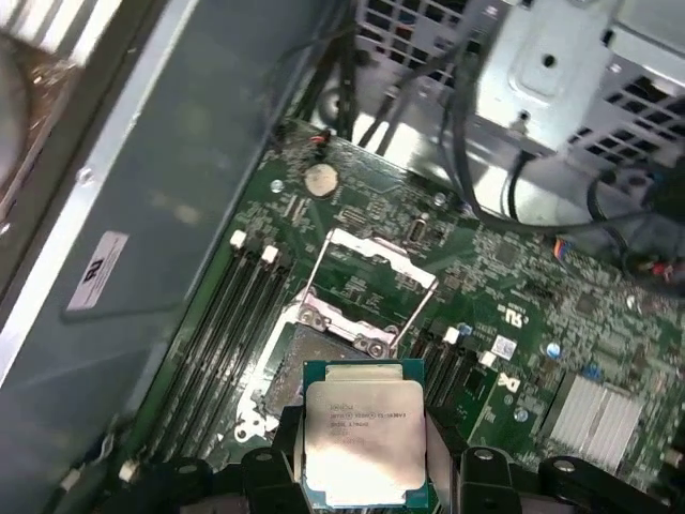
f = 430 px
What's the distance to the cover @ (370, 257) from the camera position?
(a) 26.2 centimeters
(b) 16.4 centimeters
(a) 26.2 centimeters
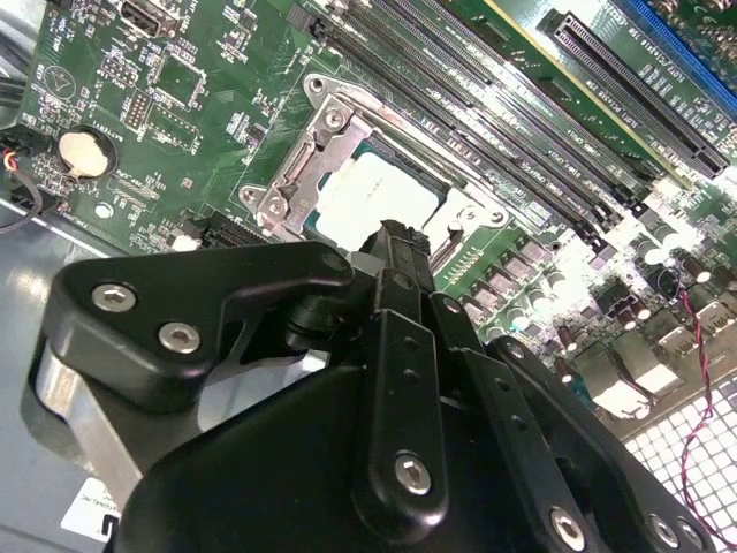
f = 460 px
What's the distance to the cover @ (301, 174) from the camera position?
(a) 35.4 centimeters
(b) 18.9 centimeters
(b) 18.9 centimeters
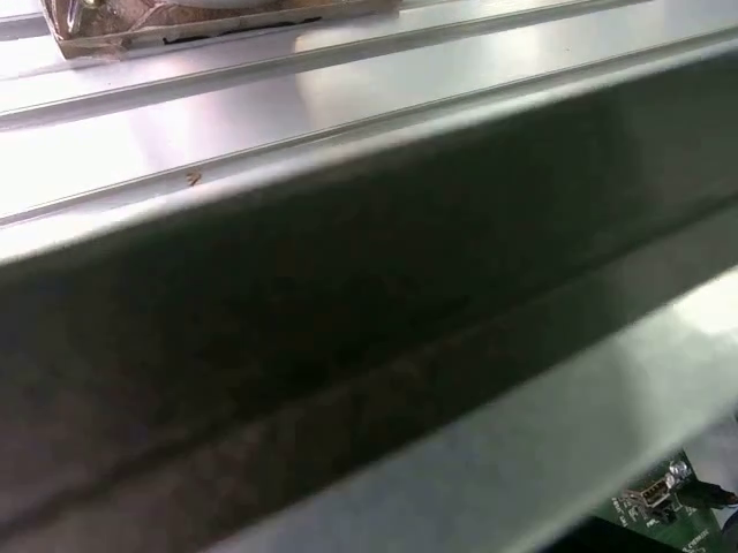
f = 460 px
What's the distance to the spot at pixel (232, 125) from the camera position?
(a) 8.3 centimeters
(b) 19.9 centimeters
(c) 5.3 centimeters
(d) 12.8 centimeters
(b) 19.9 centimeters
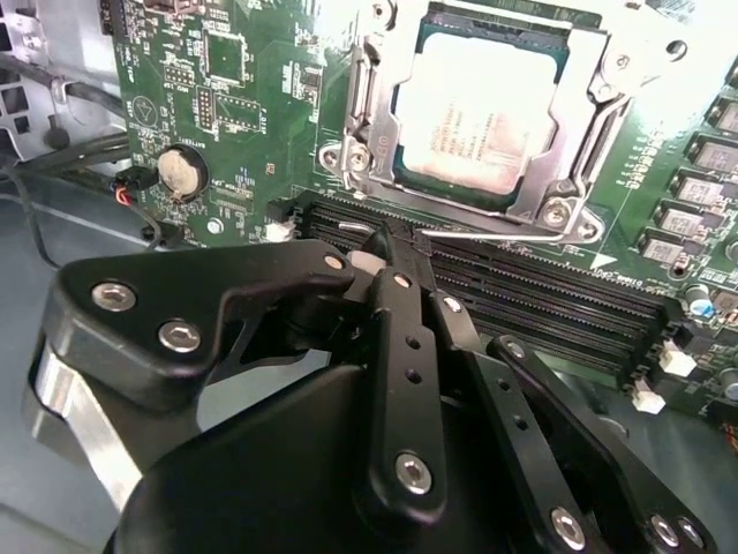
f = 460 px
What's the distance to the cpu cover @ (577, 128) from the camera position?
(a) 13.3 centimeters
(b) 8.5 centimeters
(a) 13.3 centimeters
